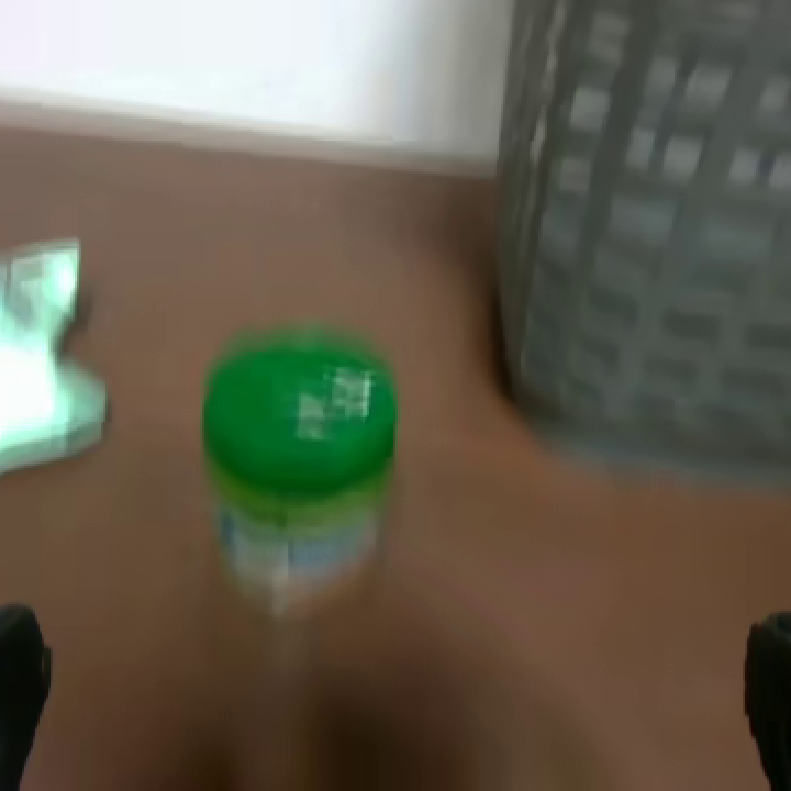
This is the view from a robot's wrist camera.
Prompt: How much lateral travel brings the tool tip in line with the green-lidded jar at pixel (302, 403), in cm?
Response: 3.1 cm left, approximately.

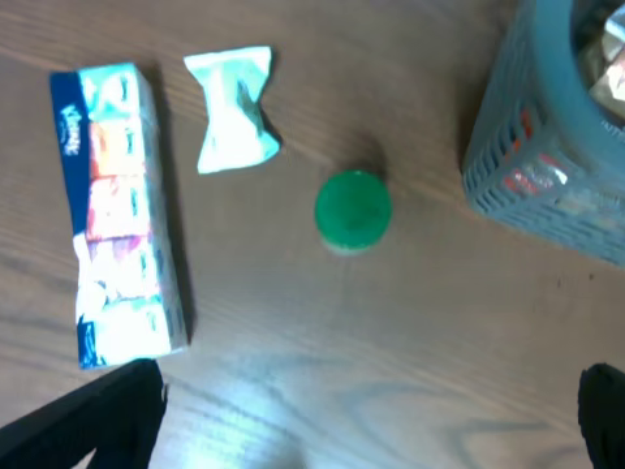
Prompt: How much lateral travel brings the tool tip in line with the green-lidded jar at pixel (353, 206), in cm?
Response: 1.6 cm left, approximately.

